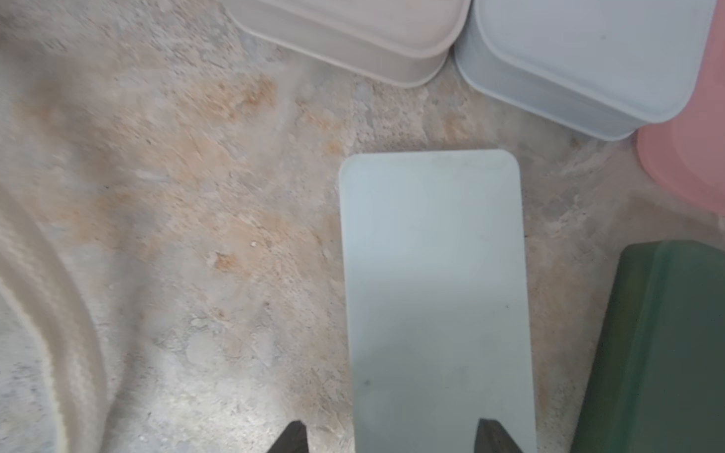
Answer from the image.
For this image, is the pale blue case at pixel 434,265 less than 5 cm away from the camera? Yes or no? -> no
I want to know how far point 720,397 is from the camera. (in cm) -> roughly 11.6 cm
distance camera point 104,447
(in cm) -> roughly 12.9 cm
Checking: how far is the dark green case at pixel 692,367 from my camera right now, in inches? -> roughly 4.6 in
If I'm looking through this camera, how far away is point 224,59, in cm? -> roughly 14.0 cm
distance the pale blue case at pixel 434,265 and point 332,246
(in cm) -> roughly 4.1 cm
